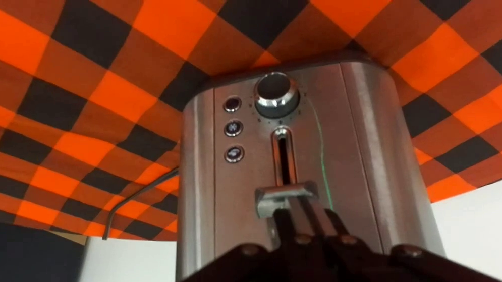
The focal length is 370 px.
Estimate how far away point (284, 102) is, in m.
0.213
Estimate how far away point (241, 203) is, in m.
0.203
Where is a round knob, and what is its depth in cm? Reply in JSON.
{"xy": [276, 95], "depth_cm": 21.3}
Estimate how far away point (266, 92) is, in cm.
21.6
